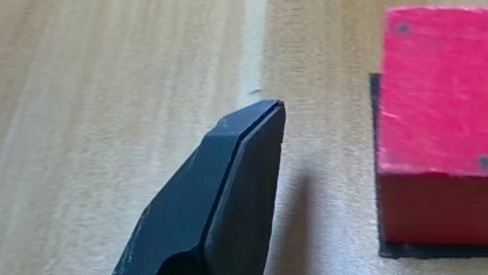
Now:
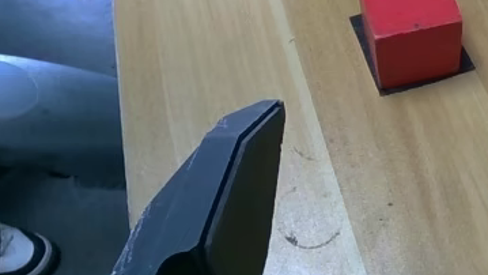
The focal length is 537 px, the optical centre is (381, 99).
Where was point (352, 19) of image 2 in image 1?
[374, 80]
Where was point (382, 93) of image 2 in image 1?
[386, 252]
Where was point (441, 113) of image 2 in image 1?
out of view
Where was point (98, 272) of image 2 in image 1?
hidden
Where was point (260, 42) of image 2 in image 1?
[201, 82]
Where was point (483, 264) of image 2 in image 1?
out of view
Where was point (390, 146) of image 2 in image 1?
out of view
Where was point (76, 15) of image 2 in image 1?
out of view
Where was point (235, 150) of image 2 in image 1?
on the gripper
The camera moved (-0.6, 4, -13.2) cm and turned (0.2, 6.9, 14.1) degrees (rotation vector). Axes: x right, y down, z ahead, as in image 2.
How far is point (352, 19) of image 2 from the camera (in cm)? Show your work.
Match in image 1: (374, 80)
Lens distortion: small
With the camera's turn undone = (374, 80) rotated by (-0.2, -6.9, -14.1) degrees = (305, 92)
Shift in y = 92 − 19 = 73 px
Pixels from centre = 92 − 99 = -7 px
Depth = (focal length × move down − pixels from centre × move ahead) / shift = (537 × 4 − (-7) × (-13.2)) / 73 = (2148 − 92.4) / 73 = 2055.6 / 73 = 28.2 cm
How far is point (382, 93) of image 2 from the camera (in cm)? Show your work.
Match in image 1: (386, 252)
Lens distortion: small
With the camera's turn undone = (386, 252) rotated by (-0.2, -6.9, -14.1) degrees = (359, 256)
Shift in y = 256 − 93 = 163 px
Pixels from centre = 256 − 99 = 157 px
Depth = (focal length × move down − pixels from centre × move ahead) / shift = (537 × 4 − 157 × (-13.2)) / 163 = (2148 − (-2072.4)) / 163 = 4220.4 / 163 = 25.9 cm
